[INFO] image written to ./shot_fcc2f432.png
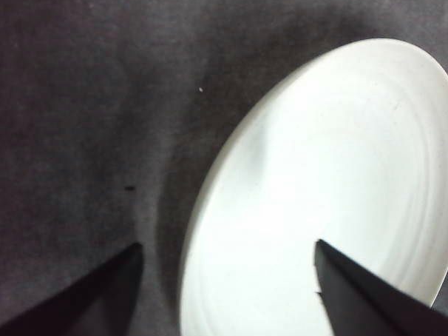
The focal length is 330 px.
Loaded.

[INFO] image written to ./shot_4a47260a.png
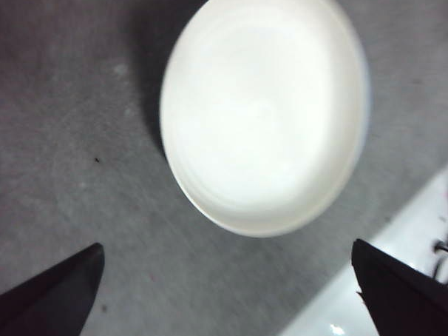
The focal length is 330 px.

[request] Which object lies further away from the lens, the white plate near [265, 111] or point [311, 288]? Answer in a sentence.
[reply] Of the two, the white plate near [265, 111] and point [311, 288], the farther is point [311, 288].
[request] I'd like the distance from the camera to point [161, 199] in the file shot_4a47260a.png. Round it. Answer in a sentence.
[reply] The picture puts point [161, 199] in the file shot_4a47260a.png at a depth of 28 cm.
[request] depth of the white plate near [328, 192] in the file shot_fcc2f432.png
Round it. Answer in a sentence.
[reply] The picture puts the white plate near [328, 192] in the file shot_fcc2f432.png at a depth of 18 cm.
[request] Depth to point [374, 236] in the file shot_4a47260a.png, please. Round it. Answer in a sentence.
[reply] The depth of point [374, 236] in the file shot_4a47260a.png is 39 cm.
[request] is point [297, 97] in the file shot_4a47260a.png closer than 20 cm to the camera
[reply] no
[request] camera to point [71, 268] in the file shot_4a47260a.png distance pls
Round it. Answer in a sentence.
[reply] The range from the camera to point [71, 268] in the file shot_4a47260a.png is 10 cm.
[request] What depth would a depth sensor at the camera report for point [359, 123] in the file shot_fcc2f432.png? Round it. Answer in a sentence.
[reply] The camera depth at point [359, 123] in the file shot_fcc2f432.png is 18 cm.
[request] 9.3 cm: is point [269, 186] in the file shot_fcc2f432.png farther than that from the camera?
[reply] yes
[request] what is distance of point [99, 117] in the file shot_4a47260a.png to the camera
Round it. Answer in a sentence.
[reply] Measured from the camera, point [99, 117] in the file shot_4a47260a.png is 25 cm away.
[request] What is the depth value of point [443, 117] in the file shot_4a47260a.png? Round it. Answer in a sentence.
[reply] The distance between the lens and point [443, 117] in the file shot_4a47260a.png is 41 cm.
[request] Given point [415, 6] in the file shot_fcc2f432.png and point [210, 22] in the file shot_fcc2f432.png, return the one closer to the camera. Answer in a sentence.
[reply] Point [415, 6] in the file shot_fcc2f432.png and point [210, 22] in the file shot_fcc2f432.png differ in depth, and the closer of them is point [210, 22] in the file shot_fcc2f432.png.
